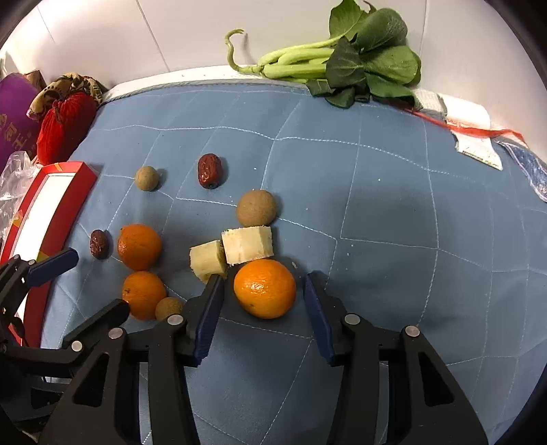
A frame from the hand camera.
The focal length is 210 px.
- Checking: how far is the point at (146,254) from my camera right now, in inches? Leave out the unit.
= 5.1
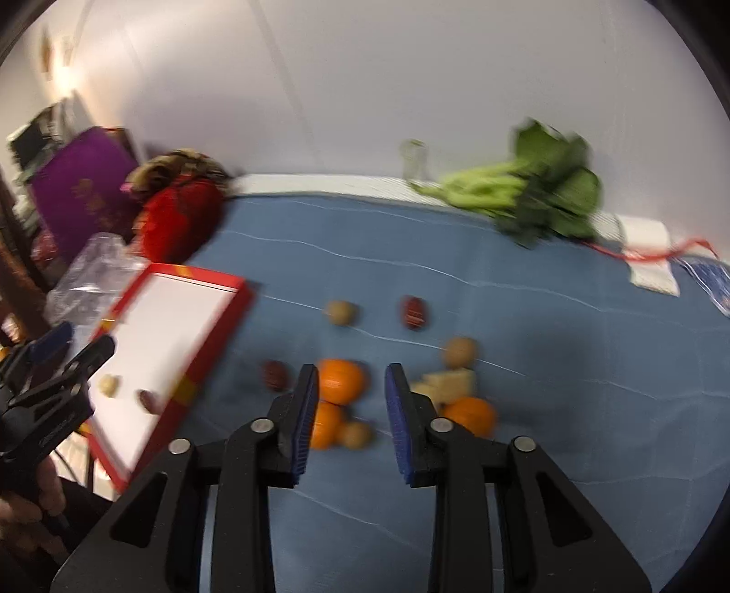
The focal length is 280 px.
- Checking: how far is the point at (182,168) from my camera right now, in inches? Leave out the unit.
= 16.2
